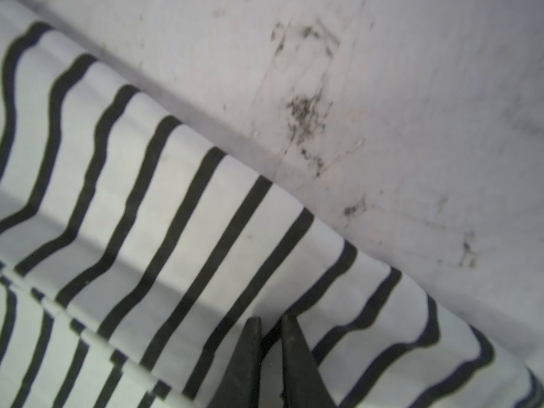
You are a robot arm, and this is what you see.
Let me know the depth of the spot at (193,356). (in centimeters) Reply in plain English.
In camera coordinates, the spot at (193,356) has a depth of 9.4 centimeters.
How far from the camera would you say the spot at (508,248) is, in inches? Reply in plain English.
From the viewpoint of this photo, the spot at (508,248) is 3.3 inches away.
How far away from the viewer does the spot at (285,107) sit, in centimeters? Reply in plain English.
From the lens, the spot at (285,107) is about 8.1 centimeters away.
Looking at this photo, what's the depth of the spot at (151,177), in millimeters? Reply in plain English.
The spot at (151,177) appears at a camera distance of 85 millimeters.
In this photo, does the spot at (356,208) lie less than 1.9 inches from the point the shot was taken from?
No.
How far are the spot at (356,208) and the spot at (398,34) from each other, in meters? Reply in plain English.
The straight-line distance between the spot at (356,208) and the spot at (398,34) is 0.055 meters.
